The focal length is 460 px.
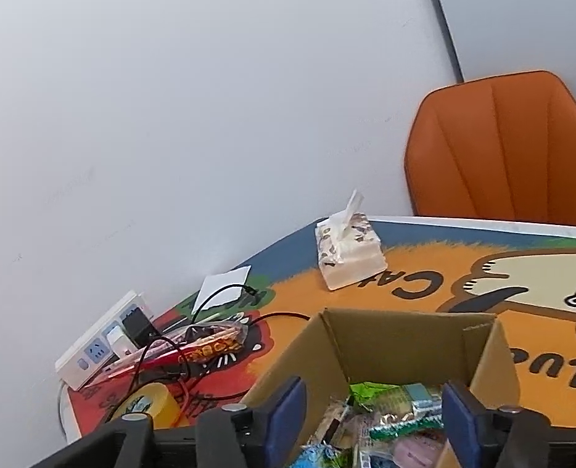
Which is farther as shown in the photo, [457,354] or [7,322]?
[7,322]

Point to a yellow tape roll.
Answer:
(151,404)

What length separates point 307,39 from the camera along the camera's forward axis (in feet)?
3.12

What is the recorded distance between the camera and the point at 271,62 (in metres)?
0.91

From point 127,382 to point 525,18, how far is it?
3.774 ft

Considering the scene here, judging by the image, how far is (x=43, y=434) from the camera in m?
0.70

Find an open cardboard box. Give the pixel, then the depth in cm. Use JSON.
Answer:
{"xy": [407, 336], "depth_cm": 33.2}

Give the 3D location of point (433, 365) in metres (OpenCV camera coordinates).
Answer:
(0.109, 0.100, 0.327)

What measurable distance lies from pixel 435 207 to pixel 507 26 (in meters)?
0.52

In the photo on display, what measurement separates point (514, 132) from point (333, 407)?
90.9 centimetres

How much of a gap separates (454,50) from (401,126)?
0.34 metres

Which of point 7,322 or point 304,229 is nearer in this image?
point 7,322

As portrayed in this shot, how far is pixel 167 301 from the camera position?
833 mm

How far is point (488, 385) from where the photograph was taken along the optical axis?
24.9 centimetres

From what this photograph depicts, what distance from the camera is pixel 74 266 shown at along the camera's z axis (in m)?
0.74

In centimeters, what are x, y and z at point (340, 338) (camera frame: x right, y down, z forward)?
(4.2, 8.6, 37.5)

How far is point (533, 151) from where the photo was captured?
0.97m

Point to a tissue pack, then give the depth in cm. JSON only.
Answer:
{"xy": [348, 253], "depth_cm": 61.4}

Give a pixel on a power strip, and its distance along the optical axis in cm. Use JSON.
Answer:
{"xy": [101, 348], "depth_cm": 67.7}

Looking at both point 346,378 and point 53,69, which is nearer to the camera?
point 346,378

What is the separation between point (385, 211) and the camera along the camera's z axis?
1102mm

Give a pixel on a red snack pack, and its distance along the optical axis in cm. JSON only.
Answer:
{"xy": [207, 346], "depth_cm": 57.5}
